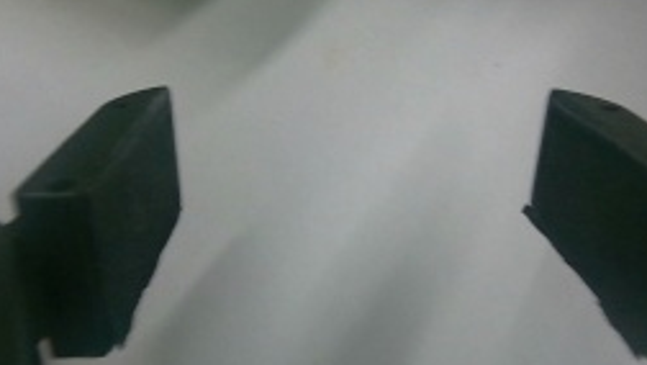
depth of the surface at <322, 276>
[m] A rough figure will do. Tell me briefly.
The surface at <322, 276> is at a depth of 0.13 metres.
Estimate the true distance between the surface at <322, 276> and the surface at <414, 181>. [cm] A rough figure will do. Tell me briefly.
The surface at <322, 276> and the surface at <414, 181> are 4 centimetres apart.
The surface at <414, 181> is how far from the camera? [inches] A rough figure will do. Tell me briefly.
Looking through the camera, the surface at <414, 181> is about 6 inches away.
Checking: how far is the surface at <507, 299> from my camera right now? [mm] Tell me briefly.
From where the picture was taken, the surface at <507, 299> is about 133 millimetres away.
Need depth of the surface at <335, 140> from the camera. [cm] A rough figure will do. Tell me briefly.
In this image, the depth of the surface at <335, 140> is roughly 15 centimetres.
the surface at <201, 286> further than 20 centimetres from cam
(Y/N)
N
